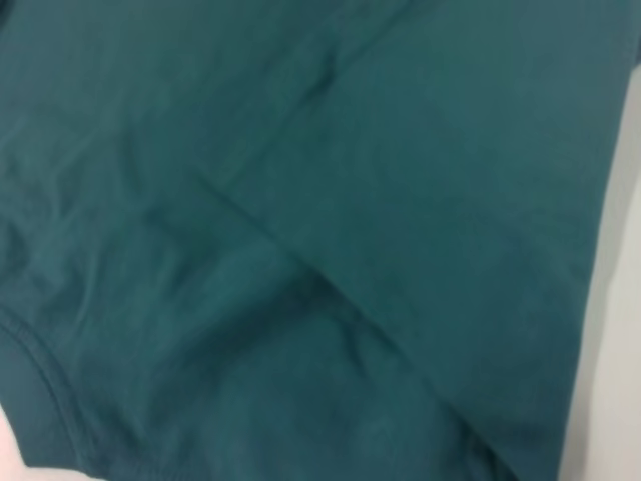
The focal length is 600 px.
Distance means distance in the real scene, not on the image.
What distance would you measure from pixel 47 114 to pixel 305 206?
0.456 ft

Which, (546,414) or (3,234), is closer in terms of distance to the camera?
(546,414)

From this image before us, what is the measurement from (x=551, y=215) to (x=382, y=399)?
0.10m

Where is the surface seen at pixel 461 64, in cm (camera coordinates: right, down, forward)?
(5.8, -7.6, 26.2)

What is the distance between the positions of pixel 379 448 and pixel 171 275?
0.11m

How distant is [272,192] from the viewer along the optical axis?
10.34 inches

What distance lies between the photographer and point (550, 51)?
0.25 m

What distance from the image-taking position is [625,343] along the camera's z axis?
22.7 centimetres

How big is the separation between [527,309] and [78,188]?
0.655 ft

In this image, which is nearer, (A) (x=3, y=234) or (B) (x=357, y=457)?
(B) (x=357, y=457)

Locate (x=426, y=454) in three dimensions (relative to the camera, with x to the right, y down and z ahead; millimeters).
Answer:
(36, 78, 223)

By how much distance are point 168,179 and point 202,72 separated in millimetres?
55

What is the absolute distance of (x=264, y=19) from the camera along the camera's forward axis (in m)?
0.29

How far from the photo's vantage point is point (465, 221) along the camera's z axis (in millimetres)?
243

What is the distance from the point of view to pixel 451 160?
0.25 metres

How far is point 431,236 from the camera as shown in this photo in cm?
24.4

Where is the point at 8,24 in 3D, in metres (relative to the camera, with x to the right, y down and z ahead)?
(-0.166, -0.113, 0.318)

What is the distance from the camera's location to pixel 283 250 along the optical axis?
0.25 m

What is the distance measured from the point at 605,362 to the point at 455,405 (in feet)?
0.19

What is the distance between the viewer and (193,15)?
294 millimetres
